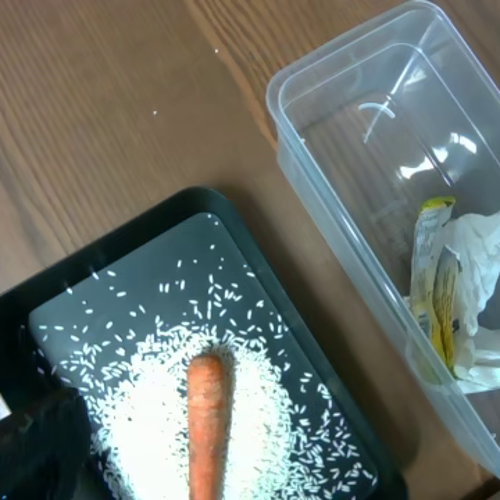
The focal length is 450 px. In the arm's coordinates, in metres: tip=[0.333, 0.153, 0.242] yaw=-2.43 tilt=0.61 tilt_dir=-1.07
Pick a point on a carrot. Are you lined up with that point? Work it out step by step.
Carrot: at (207, 397)
Spot straight below the gripper: (245, 341)
Error right in the image: about -0.026 m
Error up in the image: about -0.037 m
Image right, in the arm's axes = (cos(yaw), sin(yaw)) = (cos(-2.43), sin(-2.43)) = (-0.757, -0.653)
Image up, in the arm's axes = (-sin(yaw), cos(yaw)) = (0.653, -0.757)
Move = error right * image right + error up * image up = -0.026 * (-0.757, -0.653) + (-0.037) * (0.653, -0.757) = (-0.004, 0.045) m
Target = tip + move = (0.333, 0.153) + (-0.004, 0.045) = (0.329, 0.198) m
Distance to move = sqrt((-0.004)^2 + 0.045^2) = 0.045 m
Lined up (within 0.02 m)? 0.045 >= 0.02, so no
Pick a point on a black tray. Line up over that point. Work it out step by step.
Black tray: at (10, 347)
Spot straight below the gripper: (245, 341)
Error right in the image: about -0.166 m
Error up in the image: about -0.005 m
Image right, in the arm's axes = (cos(yaw), sin(yaw)) = (cos(-2.43), sin(-2.43)) = (-0.757, -0.653)
Image up, in the arm's axes = (-sin(yaw), cos(yaw)) = (0.653, -0.757)
Move = error right * image right + error up * image up = -0.166 * (-0.757, -0.653) + (-0.005) * (0.653, -0.757) = (0.122, 0.112) m
Target = tip + move = (0.333, 0.153) + (0.122, 0.112) = (0.455, 0.265) m
Distance to move = sqrt(0.122^2 + 0.112^2) = 0.166 m
Lined up to begin with (within 0.02 m)? 0.166 >= 0.02, so no
